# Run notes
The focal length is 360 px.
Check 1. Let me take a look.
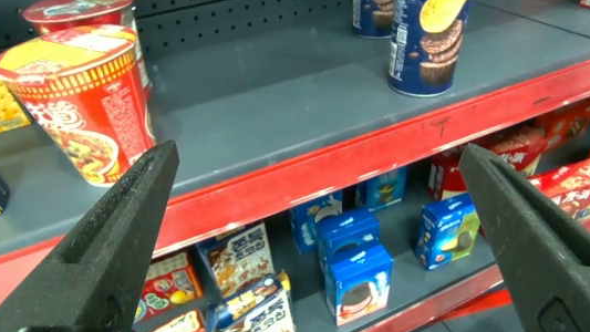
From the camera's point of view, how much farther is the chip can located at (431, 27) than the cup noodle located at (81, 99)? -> 86 millimetres more distance.
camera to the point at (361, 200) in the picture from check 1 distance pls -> Close to 744 millimetres.
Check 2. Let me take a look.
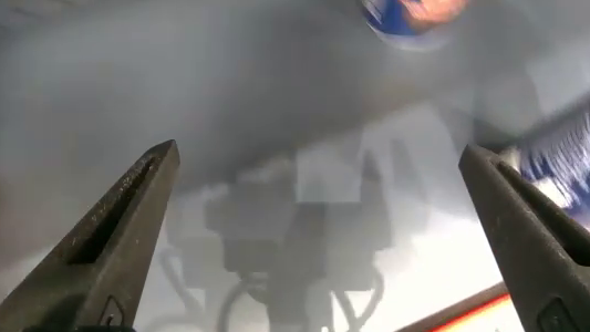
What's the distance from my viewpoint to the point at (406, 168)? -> 220 millimetres.
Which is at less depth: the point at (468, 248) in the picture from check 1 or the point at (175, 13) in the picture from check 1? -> Pretty sure it's the point at (175, 13) in the picture from check 1.
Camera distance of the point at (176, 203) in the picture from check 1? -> Somewhere near 276 millimetres.
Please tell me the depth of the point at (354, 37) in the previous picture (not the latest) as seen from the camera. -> 490 millimetres, roughly.
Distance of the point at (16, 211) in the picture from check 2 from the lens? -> Looks like 218 millimetres.
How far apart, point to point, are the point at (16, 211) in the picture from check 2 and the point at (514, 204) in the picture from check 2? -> Close to 262 millimetres.
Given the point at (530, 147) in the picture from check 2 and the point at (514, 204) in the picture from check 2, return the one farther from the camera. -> The point at (530, 147) in the picture from check 2 is deeper.
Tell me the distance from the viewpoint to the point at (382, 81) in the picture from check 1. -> The point at (382, 81) in the picture from check 1 sits about 385 millimetres away.
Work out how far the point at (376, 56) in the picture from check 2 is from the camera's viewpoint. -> About 245 millimetres from the camera.
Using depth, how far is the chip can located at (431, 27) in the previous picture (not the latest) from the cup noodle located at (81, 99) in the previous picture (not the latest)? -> It's about 285 millimetres.
